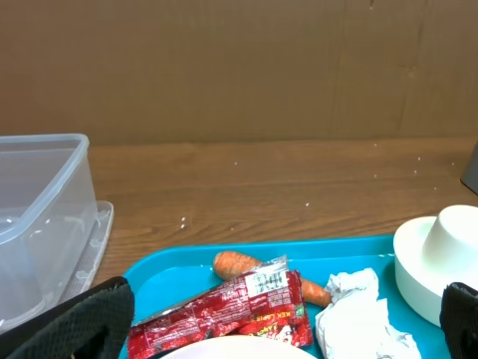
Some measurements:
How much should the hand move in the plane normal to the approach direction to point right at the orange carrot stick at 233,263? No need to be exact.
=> 5 cm left, 13 cm down.
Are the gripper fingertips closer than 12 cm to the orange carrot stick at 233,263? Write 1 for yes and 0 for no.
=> 0
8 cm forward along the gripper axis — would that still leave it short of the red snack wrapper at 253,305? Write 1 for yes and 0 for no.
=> 1
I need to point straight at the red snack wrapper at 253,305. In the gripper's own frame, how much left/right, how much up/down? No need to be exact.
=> 3 cm left, 14 cm down.
